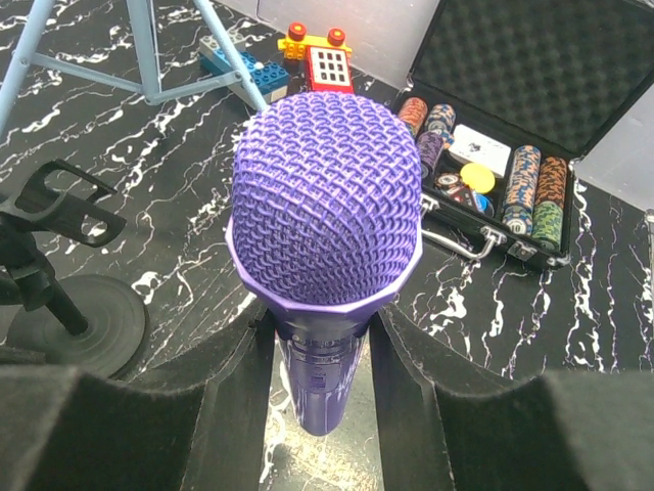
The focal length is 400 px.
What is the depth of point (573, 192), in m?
0.645
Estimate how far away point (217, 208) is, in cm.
47.7
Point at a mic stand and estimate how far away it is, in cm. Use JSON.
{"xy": [92, 324], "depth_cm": 37.1}
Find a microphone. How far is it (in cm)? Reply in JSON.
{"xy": [323, 234], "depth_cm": 7.7}
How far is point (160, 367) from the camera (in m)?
0.081
